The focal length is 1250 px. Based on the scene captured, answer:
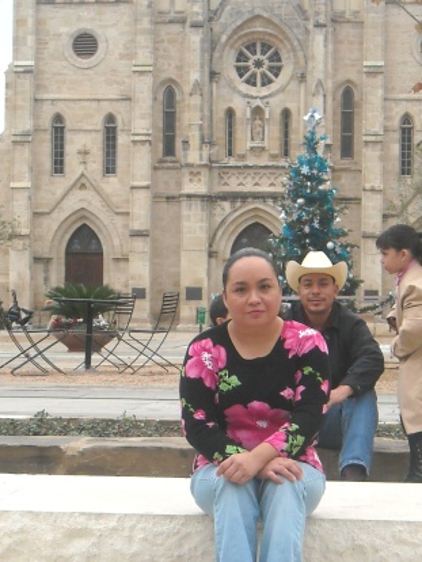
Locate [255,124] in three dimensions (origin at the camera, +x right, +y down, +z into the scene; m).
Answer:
(1.84, -6.41, 51.50)

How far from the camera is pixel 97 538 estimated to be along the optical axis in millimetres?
4246

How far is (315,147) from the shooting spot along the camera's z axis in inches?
1050

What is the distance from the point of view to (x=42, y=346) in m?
26.6

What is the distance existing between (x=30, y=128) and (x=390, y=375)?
34200 millimetres

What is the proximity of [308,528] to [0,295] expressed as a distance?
48.1 meters

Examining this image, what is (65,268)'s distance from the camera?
169ft

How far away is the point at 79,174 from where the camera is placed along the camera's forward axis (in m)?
51.1

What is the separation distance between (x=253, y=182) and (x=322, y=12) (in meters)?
7.32

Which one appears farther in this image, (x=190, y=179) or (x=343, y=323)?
(x=190, y=179)

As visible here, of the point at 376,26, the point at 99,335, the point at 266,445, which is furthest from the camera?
the point at 376,26

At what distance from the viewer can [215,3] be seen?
52140 mm

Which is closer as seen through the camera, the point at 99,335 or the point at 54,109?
the point at 99,335

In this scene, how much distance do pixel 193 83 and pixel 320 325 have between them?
148 ft

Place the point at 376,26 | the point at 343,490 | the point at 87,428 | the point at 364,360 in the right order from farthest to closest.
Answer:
the point at 376,26
the point at 87,428
the point at 364,360
the point at 343,490

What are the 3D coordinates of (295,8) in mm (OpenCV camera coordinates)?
(3455, -11151, 51713)

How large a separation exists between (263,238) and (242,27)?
8.71 m

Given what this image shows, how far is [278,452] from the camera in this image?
418 centimetres

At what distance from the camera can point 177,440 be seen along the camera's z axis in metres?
6.89

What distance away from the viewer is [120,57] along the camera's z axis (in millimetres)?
51509

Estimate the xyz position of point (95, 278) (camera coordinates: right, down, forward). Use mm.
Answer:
(-4718, -80, 51287)

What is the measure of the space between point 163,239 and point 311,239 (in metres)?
25.7
